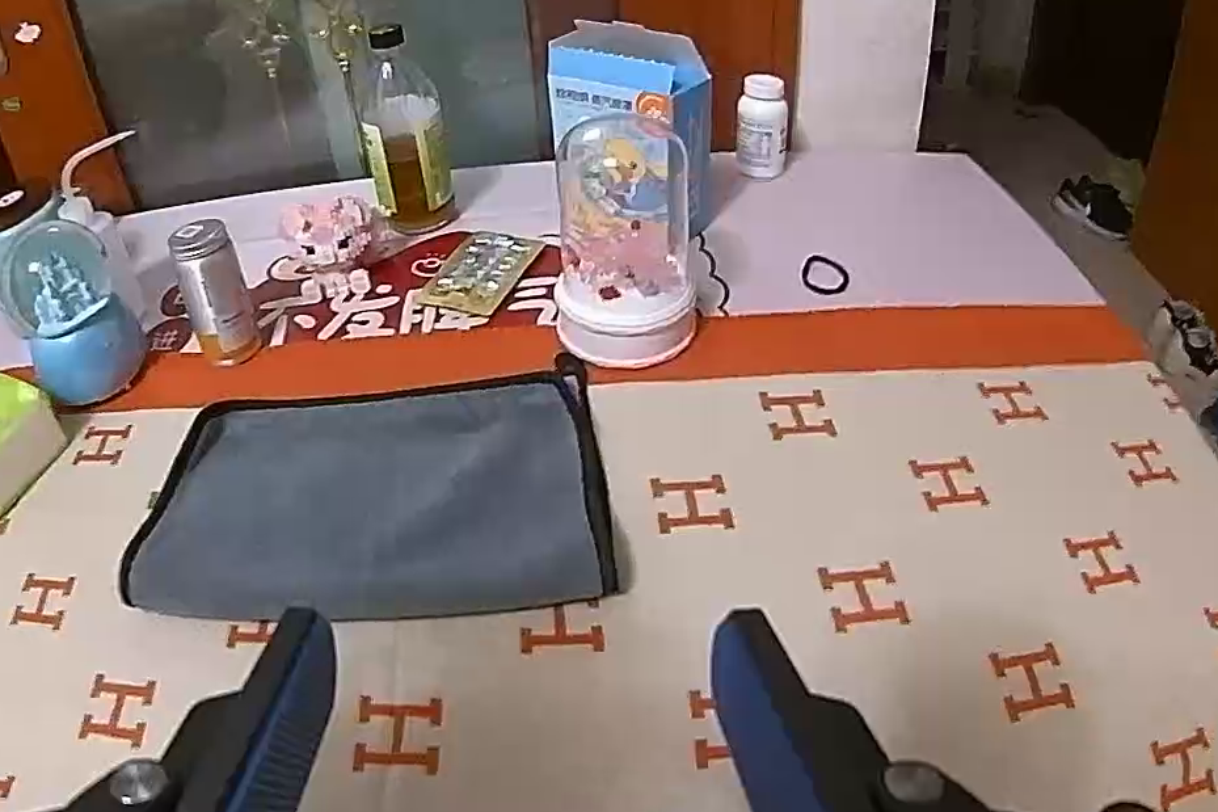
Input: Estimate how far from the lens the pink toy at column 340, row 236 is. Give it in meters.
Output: The camera is 0.655m from the pink toy at column 340, row 236.
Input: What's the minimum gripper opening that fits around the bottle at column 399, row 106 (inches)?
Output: Somewhere near 2.8in.
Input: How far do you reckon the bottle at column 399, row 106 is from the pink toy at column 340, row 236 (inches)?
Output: 5.2in
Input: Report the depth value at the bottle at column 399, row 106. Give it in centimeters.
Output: Approximately 67.1cm.
